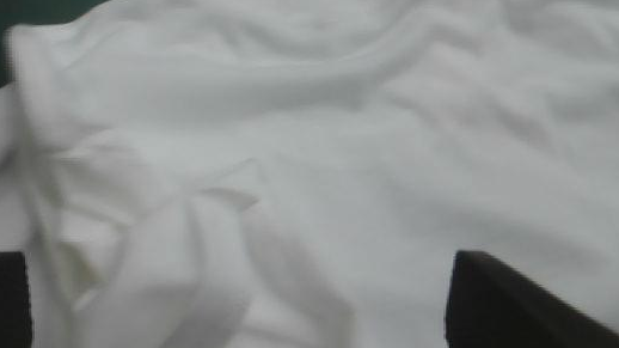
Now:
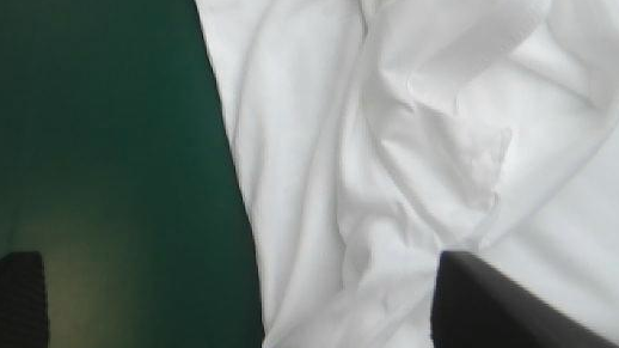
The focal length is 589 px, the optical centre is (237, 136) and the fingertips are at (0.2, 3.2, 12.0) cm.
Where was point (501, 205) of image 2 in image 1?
out of view
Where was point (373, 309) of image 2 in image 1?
out of view
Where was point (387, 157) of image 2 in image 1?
out of view
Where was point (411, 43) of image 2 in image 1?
out of view
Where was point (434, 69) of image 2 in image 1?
out of view
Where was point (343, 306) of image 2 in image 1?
out of view
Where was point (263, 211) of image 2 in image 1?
out of view
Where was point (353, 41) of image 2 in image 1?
[57, 333]
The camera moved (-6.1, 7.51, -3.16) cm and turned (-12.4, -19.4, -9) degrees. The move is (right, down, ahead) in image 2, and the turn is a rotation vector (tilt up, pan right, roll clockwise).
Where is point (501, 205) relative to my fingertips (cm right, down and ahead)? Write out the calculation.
Same point in image 1: out of view, so can't triangulate
Depth ≈ 29.2 cm
Right of the camera ≈ 12.9 cm
Down from the camera ≈ 3.4 cm
From the fingertips = (right, down, depth) - fingertips = (12.9, 3.4, 29.2) - (0.2, 3.2, 12.0) = (12.7, 0.2, 17.2) cm
Between the fingers? no
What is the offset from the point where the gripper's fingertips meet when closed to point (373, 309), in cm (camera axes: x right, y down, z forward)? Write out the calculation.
Same point in image 1: out of view, so can't triangulate
Depth ≈ 25.3 cm
Right of the camera = (x - centre x) · depth / focal length = (373 - 237) · 25.3 / 589 = 5.8 cm
Down from the camera = (y - centre y) · depth / focal length = (309 - 136) · 25.3 / 589 = 7.4 cm
From the fingertips = (right, down, depth) - fingertips = (5.8, 7.4, 25.3) - (0.2, 3.2, 12.0) = (5.6, 4.2, 13.3) cm
Between the fingers? no
